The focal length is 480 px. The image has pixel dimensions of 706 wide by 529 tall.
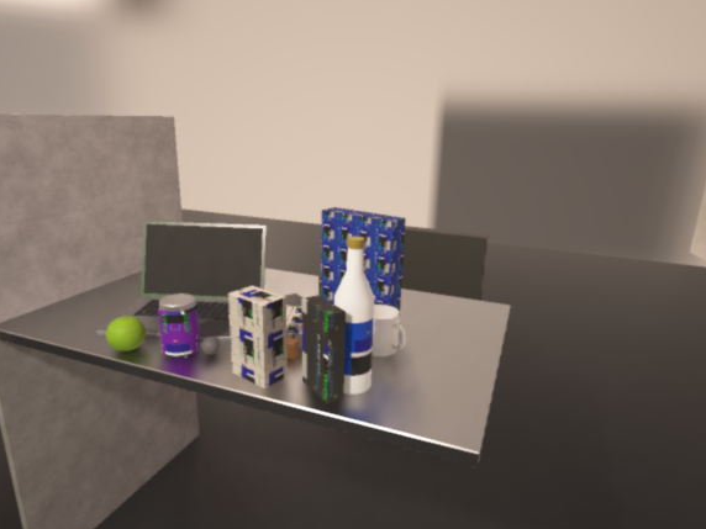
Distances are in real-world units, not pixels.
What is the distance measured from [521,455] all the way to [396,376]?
126.3cm

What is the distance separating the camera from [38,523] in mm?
1381

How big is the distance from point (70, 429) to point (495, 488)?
1.452 m

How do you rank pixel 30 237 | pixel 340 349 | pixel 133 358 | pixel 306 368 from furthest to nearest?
pixel 30 237 → pixel 133 358 → pixel 306 368 → pixel 340 349

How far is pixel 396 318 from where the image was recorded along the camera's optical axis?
3.545 ft

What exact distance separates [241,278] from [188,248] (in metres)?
0.172

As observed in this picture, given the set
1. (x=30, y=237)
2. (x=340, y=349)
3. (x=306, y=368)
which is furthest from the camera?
(x=30, y=237)

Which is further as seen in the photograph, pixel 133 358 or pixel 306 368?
pixel 133 358

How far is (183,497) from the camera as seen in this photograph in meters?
1.712

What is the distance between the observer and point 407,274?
2.848 metres

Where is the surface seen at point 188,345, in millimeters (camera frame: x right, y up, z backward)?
(-357, -177, -1051)

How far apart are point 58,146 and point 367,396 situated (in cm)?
105.4

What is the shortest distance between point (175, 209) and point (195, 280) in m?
0.490

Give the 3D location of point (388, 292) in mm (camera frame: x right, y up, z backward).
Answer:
(86, -70, -1183)

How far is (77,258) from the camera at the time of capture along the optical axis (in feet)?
4.548

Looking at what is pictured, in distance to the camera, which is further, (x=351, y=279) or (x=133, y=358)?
(x=133, y=358)

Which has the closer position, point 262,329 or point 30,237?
point 262,329

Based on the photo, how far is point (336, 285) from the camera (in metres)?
1.274

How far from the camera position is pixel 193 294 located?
1362 mm

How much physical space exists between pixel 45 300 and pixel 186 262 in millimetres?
385

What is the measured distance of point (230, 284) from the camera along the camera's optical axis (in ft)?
4.451

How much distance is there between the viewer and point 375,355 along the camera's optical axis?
1.087 metres

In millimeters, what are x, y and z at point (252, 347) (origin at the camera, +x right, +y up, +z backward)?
(-195, -161, -941)
